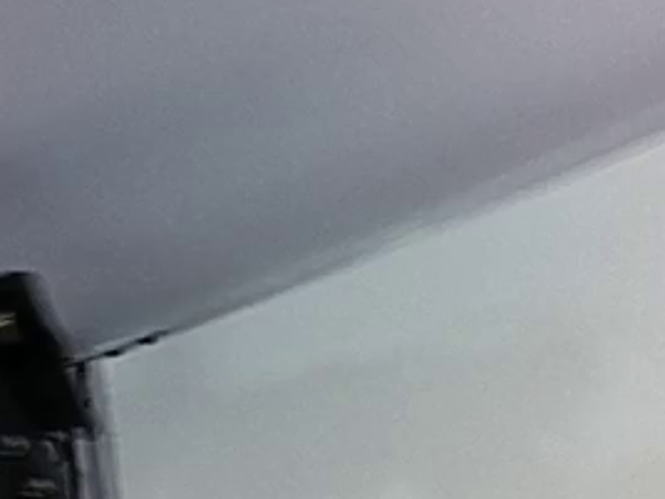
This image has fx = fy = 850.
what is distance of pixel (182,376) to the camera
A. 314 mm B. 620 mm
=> B.
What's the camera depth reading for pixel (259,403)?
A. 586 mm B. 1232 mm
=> A.
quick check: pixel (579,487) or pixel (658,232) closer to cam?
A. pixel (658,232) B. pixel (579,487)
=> B.
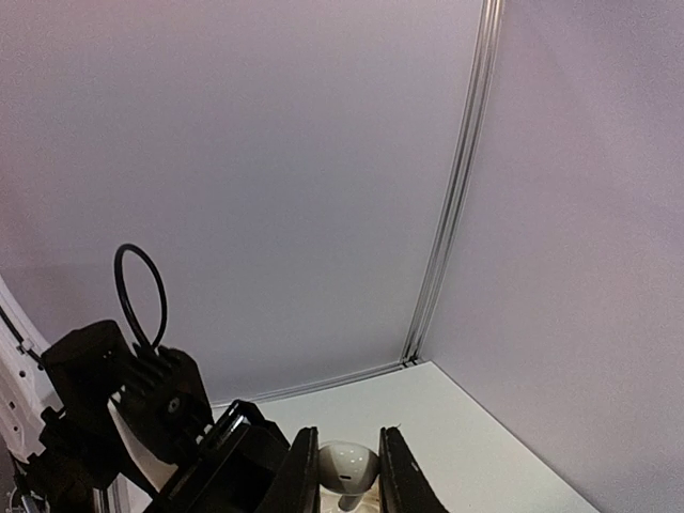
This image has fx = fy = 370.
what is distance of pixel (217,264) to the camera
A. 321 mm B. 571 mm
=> B.
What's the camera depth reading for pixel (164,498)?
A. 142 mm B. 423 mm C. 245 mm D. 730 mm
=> A.
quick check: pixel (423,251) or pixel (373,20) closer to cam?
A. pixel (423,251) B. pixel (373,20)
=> B.
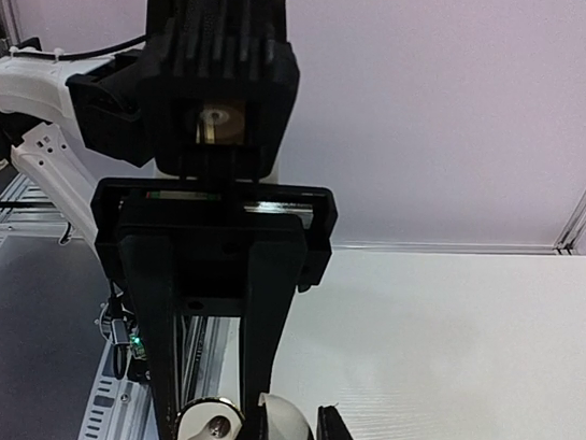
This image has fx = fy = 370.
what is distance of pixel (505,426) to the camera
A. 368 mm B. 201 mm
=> A.
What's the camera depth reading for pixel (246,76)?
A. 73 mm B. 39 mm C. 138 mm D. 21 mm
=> A.
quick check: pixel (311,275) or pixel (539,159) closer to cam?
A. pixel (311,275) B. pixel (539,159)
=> A.
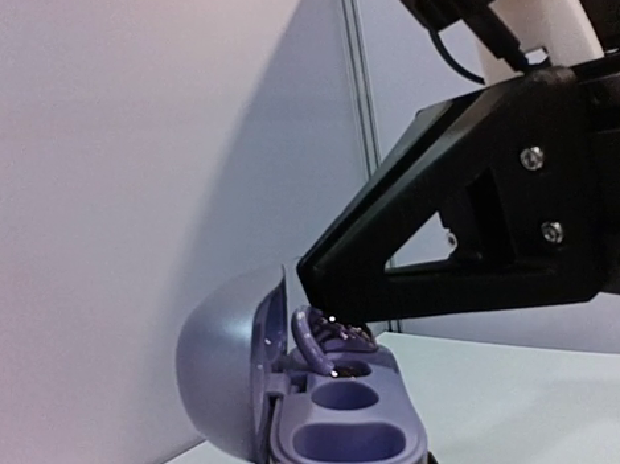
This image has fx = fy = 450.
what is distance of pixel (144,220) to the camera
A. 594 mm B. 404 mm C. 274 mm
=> A.
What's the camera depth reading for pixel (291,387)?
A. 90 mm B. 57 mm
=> A.
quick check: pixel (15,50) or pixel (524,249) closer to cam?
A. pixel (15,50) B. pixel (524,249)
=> B.
